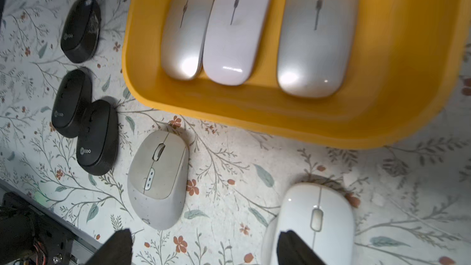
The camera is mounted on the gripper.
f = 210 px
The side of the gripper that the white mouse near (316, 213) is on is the right.
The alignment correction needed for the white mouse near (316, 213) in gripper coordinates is 9.0 centimeters right and 5.5 centimeters down.
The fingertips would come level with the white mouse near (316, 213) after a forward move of 6.3 centimeters.
